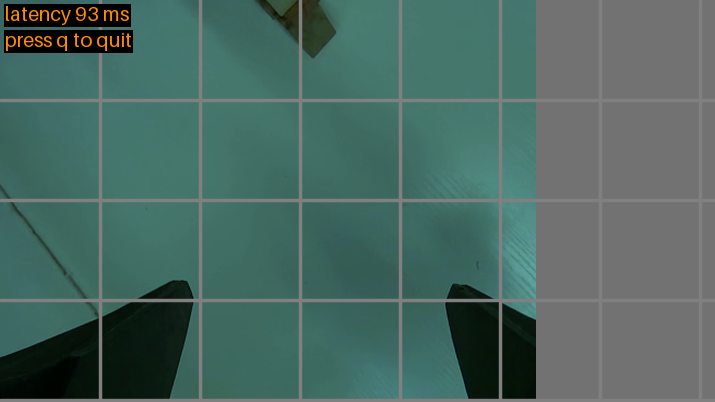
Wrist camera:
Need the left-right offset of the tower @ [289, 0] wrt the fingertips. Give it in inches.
0.7 inches to the left

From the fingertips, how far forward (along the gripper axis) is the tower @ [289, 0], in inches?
9.0 inches

